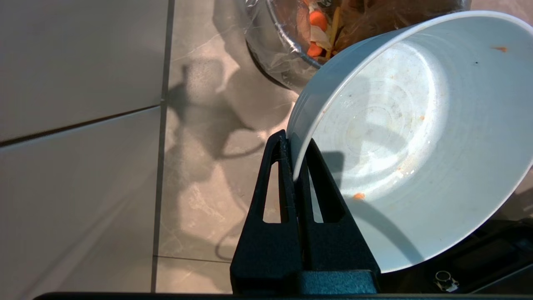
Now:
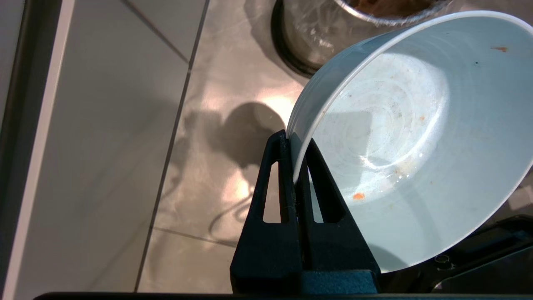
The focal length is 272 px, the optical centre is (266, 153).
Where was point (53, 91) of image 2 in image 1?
out of view
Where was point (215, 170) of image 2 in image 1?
[209, 196]
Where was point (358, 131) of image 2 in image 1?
moved
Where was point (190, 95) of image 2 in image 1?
[171, 125]
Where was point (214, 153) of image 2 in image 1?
[206, 180]
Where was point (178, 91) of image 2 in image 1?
[154, 140]
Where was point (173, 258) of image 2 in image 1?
[183, 281]
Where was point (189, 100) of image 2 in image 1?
[171, 130]
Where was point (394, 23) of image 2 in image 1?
hidden
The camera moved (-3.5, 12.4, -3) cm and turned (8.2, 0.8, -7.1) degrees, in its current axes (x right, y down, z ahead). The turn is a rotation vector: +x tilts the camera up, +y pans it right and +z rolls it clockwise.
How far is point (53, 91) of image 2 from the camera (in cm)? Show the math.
In image 1: out of view, so can't triangulate
Depth ≈ 17.8 cm
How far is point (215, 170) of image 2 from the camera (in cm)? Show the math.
In image 1: (209, 196)
Lens distortion: small
Without the rotation = (209, 196) rotated by (-8.2, -0.8, 7.1) degrees = (196, 229)
Parallax in y = 229 - 170 = 59 px
Pixels from centre = 229 - 153 = 76 px
Depth = (focal length · move down - pixels from centre · move ahead) / parallax = (272 · 12.4 - 76 · (-3)) / 59 = (3372.8 - (-228)) / 59 = 3600.8 / 59 = 61.0 cm
